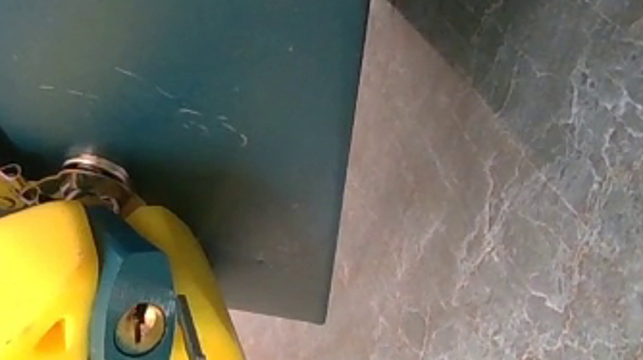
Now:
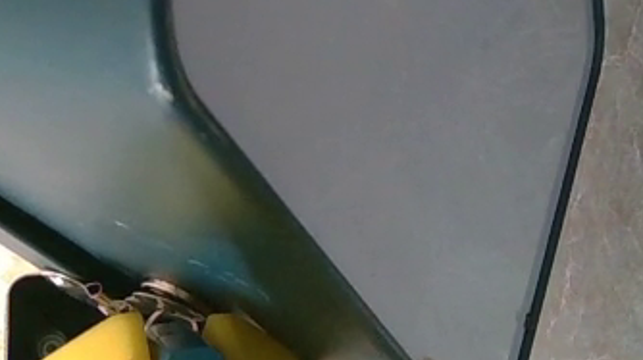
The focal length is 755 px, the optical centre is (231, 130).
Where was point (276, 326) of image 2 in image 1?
on the gripper
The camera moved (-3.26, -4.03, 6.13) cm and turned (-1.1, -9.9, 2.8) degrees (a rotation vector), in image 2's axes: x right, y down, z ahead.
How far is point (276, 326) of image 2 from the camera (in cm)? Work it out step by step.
Match in image 1: it moves with the camera, so can't triangulate
Estimated depth ≈ 11.3 cm
